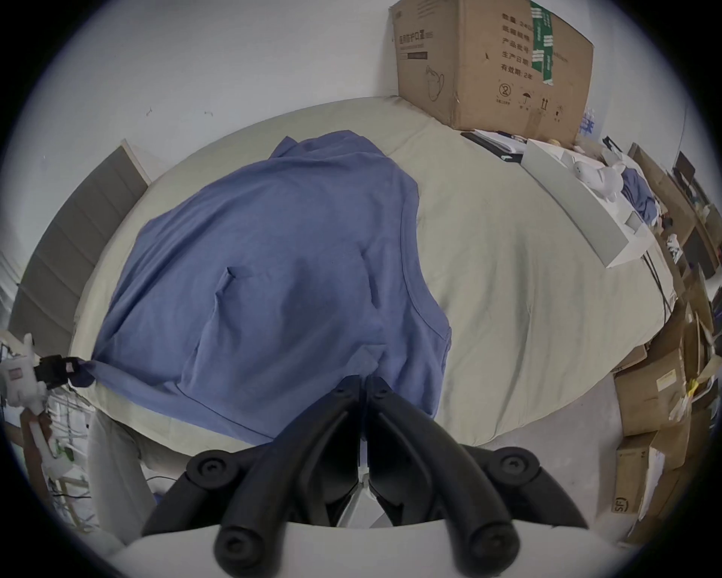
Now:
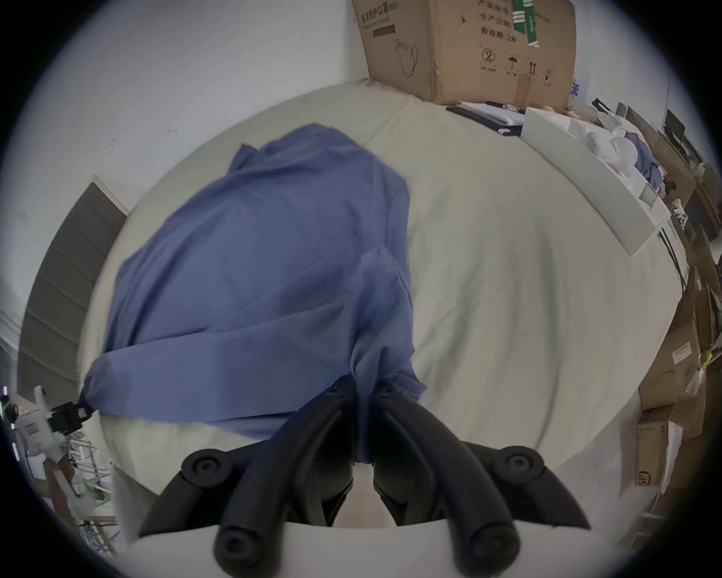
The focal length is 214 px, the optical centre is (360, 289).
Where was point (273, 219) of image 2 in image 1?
[309, 200]
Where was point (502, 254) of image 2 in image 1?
[485, 245]
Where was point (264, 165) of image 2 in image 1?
[304, 156]
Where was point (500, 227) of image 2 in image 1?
[486, 227]
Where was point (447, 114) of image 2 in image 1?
[460, 138]
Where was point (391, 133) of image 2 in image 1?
[411, 148]
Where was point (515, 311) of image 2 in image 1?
[491, 284]
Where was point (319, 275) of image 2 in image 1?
[345, 241]
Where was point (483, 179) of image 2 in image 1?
[479, 193]
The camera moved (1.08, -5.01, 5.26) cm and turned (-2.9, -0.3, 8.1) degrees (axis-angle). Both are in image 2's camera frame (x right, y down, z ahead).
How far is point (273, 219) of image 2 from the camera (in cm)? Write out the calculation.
In image 1: (309, 200)
Lens distortion: too large to triangulate
Depth by eye ≈ 22.6 cm
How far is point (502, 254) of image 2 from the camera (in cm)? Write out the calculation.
In image 1: (485, 245)
Lens distortion: too large to triangulate
Depth by eye ≈ 15.8 cm
